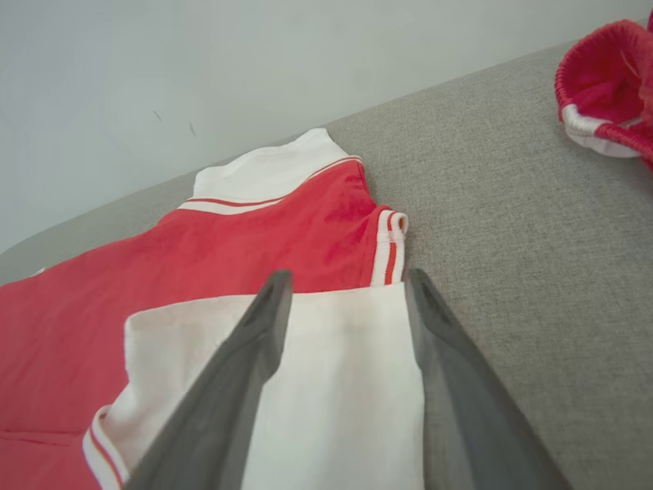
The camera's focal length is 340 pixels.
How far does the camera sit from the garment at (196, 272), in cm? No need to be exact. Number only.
21
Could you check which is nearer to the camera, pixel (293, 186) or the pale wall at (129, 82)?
pixel (293, 186)
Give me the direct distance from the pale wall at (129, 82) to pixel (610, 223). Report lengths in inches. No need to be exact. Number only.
21
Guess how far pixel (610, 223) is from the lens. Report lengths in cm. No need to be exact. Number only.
12
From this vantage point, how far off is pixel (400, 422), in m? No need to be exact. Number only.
0.11
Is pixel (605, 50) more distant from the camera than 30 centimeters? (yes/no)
no
